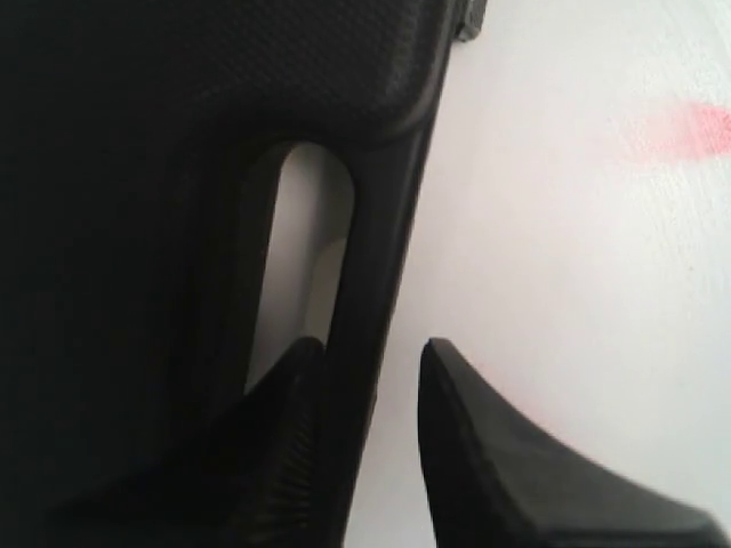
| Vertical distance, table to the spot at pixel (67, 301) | 5.7 cm. |
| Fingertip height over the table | 5.2 cm. |
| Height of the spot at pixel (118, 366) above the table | 5.7 cm. |
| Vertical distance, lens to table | 16.1 cm. |
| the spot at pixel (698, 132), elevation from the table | 0.0 cm. |
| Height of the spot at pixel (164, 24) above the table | 5.6 cm. |
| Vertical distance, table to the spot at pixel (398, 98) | 5.1 cm. |
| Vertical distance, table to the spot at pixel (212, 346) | 4.3 cm. |
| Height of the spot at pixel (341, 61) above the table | 5.5 cm. |
